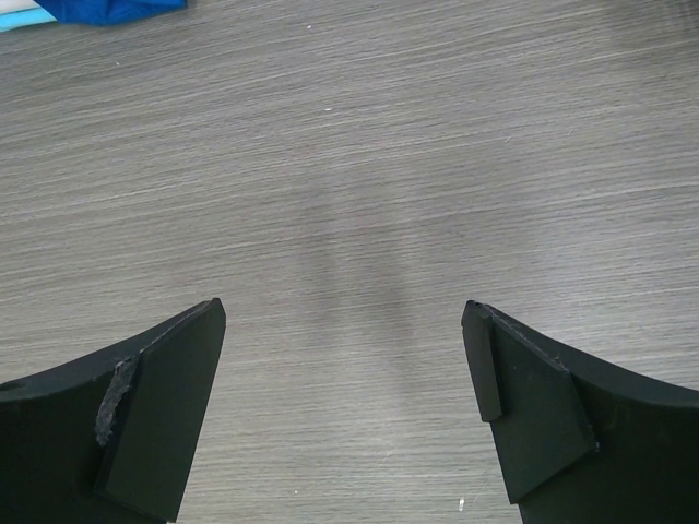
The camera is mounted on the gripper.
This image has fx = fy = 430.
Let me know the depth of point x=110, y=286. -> 32.1 centimetres
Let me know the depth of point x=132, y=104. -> 32.6 centimetres
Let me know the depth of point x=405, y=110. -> 29.3 centimetres
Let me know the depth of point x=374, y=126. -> 29.6 centimetres
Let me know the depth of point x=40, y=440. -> 6.3 centimetres
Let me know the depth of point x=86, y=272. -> 32.4 centimetres
